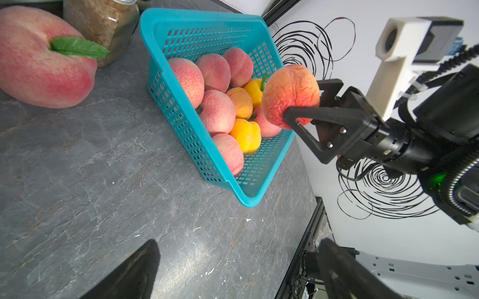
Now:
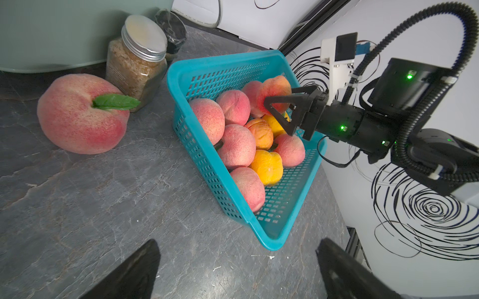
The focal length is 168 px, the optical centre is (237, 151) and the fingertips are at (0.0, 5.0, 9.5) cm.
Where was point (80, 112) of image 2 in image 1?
[35, 53]
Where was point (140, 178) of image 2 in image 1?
[113, 140]
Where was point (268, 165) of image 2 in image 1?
[247, 134]
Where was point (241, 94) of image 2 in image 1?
[222, 59]
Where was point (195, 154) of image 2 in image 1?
[174, 117]
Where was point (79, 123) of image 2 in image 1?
[36, 66]
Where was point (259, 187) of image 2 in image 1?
[238, 153]
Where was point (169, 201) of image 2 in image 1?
[147, 165]
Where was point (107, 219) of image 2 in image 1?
[78, 180]
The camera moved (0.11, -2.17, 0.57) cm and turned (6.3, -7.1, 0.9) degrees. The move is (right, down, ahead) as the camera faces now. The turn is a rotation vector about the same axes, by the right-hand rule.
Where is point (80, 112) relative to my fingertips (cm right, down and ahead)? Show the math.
Same point in image 1: (35, 53)
Lens distortion: small, but non-square pixels can throw off triangulation
Estimated depth ≈ 15.8 cm
Right of the camera ≈ -14.9 cm
Down from the camera ≈ -3.4 cm
Offset = (right, down, depth) - fingertips = (-14.9, -3.4, 15.8) - (0.0, 5.0, 9.5) = (-14.9, -8.4, 6.3) cm
Between the fingers? no
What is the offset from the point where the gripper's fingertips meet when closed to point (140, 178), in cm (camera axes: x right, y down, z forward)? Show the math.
Same point in image 1: (113, 140)
Lens distortion: small, but non-square pixels can throw off triangulation
Estimated depth ≈ 23.6 cm
Right of the camera ≈ -13.8 cm
Down from the camera ≈ 3.6 cm
Offset = (right, down, depth) - fingertips = (-13.8, 3.6, 23.6) - (0.0, 5.0, 9.5) = (-13.8, -1.4, 14.1) cm
Between the fingers? no
